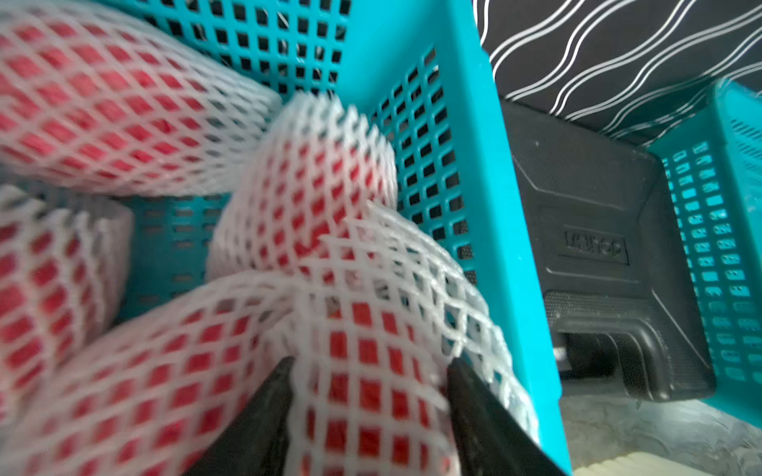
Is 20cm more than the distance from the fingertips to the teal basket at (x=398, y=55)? Yes
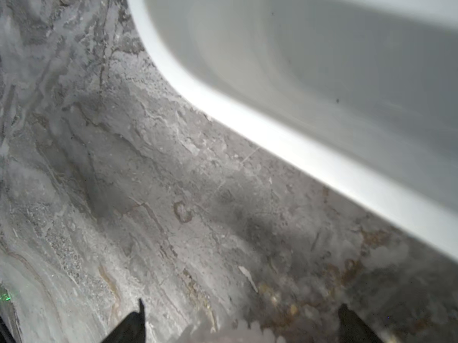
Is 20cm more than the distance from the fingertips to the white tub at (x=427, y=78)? Yes
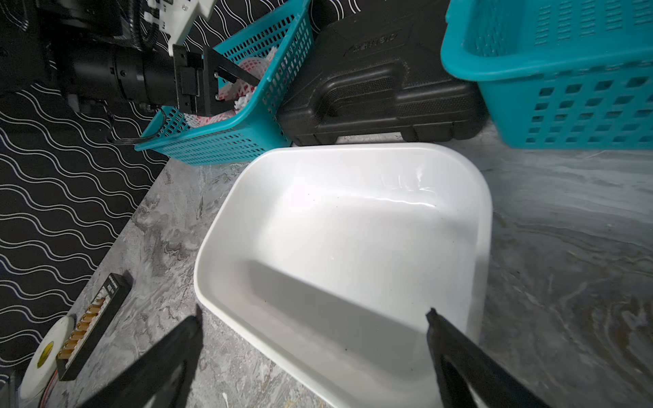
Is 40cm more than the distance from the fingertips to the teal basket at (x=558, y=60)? Yes
